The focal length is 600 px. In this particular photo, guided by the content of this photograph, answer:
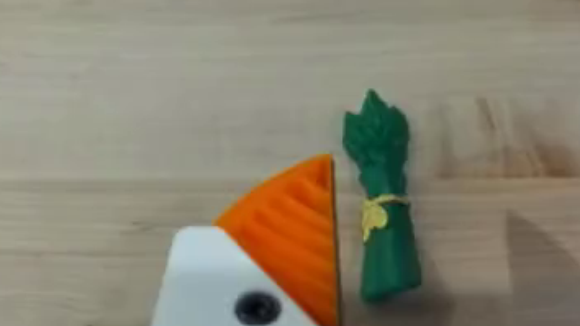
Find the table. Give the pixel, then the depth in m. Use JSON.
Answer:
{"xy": [2, 74], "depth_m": 0.196}

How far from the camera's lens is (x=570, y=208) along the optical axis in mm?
207

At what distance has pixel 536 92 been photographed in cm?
20.4

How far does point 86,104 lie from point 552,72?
0.515 ft

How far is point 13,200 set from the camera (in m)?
0.214

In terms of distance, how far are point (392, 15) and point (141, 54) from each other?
81 mm

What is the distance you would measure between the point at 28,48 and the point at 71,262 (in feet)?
0.255

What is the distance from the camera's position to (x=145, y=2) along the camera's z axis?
188mm

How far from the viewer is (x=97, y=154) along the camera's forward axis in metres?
0.210

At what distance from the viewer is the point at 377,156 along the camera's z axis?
0.691 ft

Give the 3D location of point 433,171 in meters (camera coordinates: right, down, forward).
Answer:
(0.051, 0.003, 0.210)

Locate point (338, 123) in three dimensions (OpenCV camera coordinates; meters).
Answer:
(0.017, -0.014, 0.207)

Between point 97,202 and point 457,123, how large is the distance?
0.130 m

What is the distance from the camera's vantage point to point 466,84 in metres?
0.202

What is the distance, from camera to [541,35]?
19.5cm

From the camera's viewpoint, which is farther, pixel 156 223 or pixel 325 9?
pixel 156 223

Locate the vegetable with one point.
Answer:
(380, 215)

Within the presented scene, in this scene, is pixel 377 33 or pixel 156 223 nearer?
pixel 377 33
